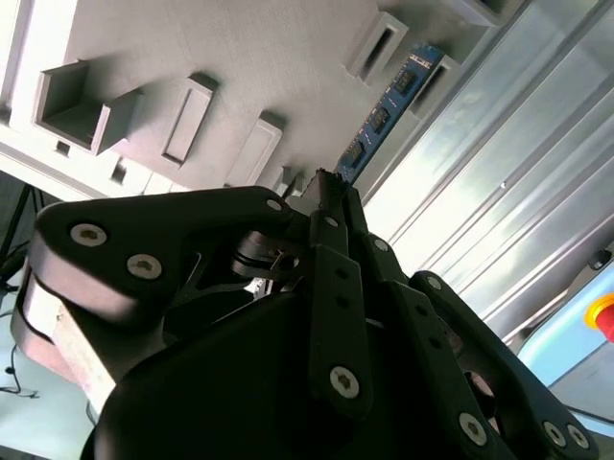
Question: Let me know the length of the grey fixture block at (197, 95).
Answer: about 2.3 inches

Question: 1.5 inches of clearance, enough for the grey fixture block at (197, 95)? True or false?
Answer: true

Question: How far from the camera would you say the grey moulded block at (86, 124) is?
Answer: about 8.9 inches

